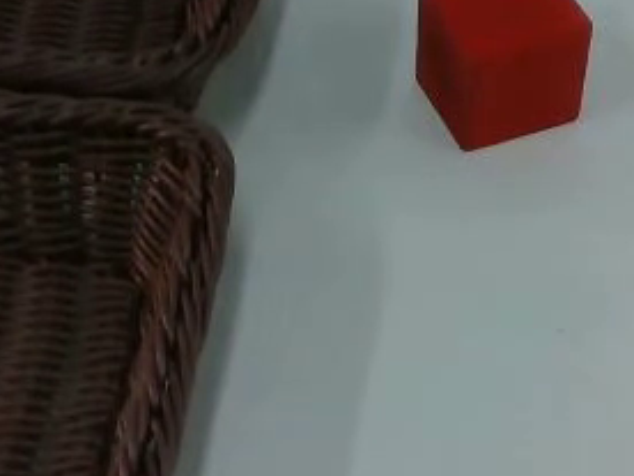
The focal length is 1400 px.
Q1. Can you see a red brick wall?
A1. no

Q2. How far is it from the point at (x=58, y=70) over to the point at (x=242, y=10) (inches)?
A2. 2.8

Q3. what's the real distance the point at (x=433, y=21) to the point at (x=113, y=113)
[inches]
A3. 5.4

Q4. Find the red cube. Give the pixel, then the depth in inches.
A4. (x=504, y=47), 20.3 in

